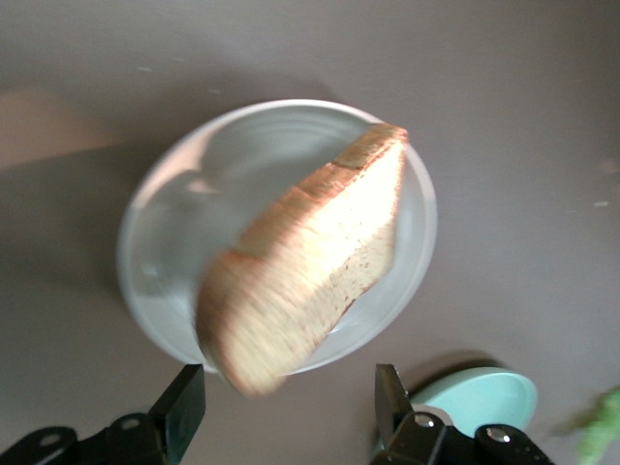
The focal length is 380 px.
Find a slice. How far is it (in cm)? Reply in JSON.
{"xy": [274, 294], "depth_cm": 15.9}
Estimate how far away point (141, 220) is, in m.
0.204
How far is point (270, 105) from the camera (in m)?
0.204
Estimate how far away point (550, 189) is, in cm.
32.3
